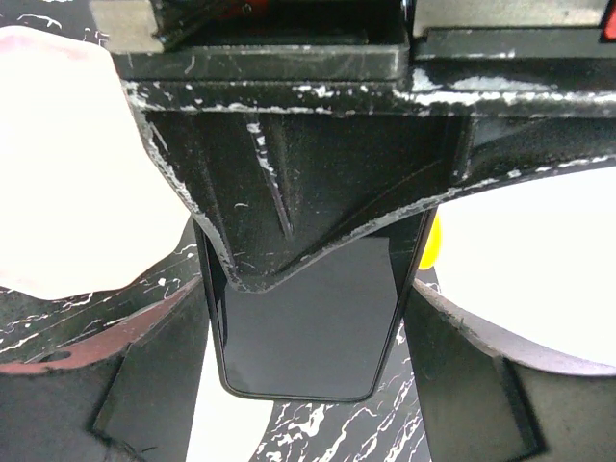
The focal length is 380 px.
depth from camera for the surface at column 507, row 397
Answer in a sentence.

From the viewpoint of this photo, the surface at column 507, row 397 is 6.8 centimetres away.

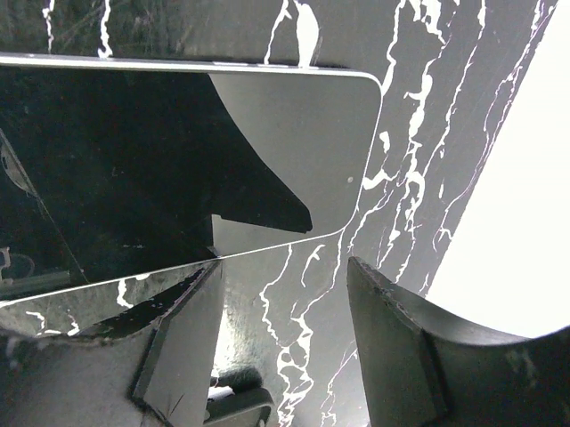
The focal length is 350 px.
depth from camera for the surface at column 157, row 42
Answer in a sentence.

From the viewpoint of this photo, the surface at column 157, row 42 is 9.7 centimetres away.

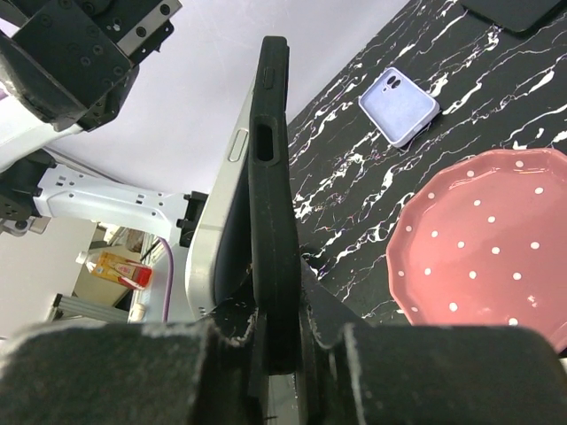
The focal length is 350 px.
depth from camera for the surface at column 314, row 293
Answer in a sentence.

From the viewpoint of this photo, the surface at column 314, row 293 is 9.8 centimetres away.

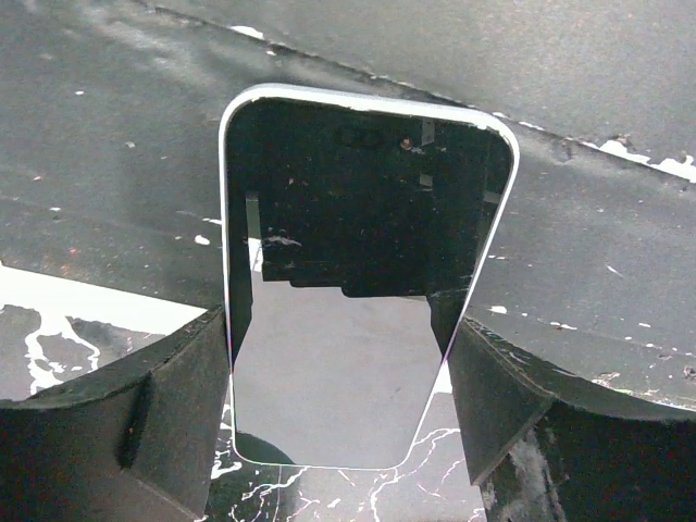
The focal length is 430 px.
depth from camera for the surface at column 136, row 85
Answer in a sentence.

From the viewpoint of this photo, the surface at column 136, row 85 is 10.3 centimetres away.

